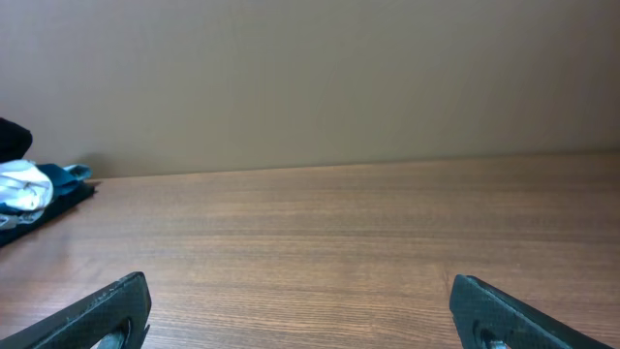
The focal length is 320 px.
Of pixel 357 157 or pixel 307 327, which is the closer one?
pixel 307 327

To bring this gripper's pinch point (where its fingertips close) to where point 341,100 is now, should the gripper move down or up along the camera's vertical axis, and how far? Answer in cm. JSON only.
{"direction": "up", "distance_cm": 16.9}

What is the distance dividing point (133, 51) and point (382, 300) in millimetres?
613

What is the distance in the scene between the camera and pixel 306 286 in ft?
1.152

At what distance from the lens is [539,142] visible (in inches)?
21.86

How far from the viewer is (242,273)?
0.383 m

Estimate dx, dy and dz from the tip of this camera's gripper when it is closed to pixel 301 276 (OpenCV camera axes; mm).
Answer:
(-6, 86, 272)

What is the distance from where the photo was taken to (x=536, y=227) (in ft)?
1.277

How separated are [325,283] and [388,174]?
279 mm

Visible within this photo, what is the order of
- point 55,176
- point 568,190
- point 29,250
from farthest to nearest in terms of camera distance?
point 55,176
point 29,250
point 568,190

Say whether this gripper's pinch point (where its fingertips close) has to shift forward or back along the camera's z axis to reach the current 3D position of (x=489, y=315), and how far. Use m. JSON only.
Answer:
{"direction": "back", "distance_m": 0.018}

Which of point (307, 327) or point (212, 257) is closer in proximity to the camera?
point (307, 327)

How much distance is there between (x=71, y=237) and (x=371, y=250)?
0.491 metres

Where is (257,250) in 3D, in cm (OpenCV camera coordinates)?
(-6.7, 10.4, 42.2)

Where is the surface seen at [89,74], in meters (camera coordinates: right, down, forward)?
(-0.443, -0.202, 0.635)

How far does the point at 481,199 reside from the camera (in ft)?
1.508

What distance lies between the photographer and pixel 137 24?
0.571 metres

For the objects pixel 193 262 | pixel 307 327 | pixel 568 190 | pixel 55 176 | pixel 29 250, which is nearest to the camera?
pixel 307 327

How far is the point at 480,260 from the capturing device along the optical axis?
1.156ft

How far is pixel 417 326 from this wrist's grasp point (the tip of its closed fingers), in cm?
24.3

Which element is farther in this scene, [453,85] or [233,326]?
[453,85]

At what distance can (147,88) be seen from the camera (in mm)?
629

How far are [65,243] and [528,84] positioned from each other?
80.0 centimetres

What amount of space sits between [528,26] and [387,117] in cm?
24.8

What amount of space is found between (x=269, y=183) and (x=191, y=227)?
0.166 metres

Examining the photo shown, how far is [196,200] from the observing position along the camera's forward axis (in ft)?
1.910

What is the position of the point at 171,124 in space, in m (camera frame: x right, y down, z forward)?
(-0.284, -0.102, 0.658)
